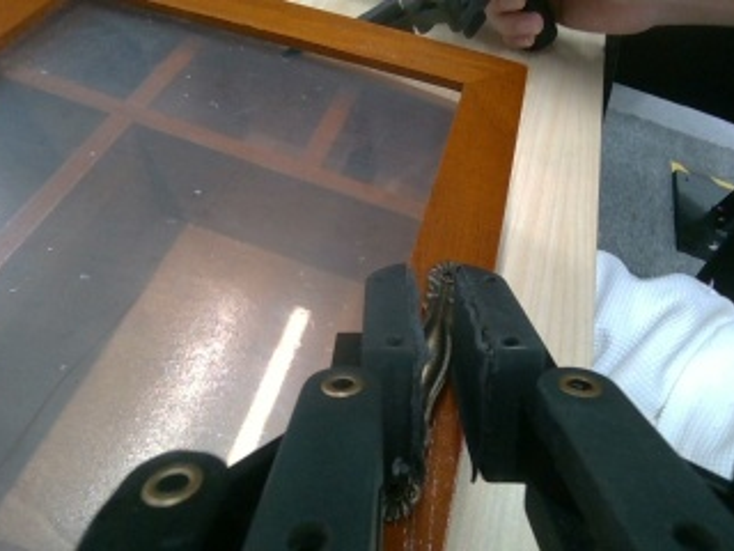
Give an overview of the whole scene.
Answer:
A black two-jawed gripper is closed around an ornate metal handle on a wooden-framed glass door or lid, which rests on a pale wooden surface. A hand holding something black is at the top, and white textured fabric lies to the right above a grey floor.
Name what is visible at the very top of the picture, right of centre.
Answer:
It is part of a person's hand, holding something black.
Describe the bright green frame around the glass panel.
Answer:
The frame around the panel is actually orange-brown wood, not green.
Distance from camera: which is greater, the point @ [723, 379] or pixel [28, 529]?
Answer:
point @ [723, 379]
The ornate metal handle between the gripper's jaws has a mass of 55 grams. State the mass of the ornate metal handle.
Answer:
55 grams
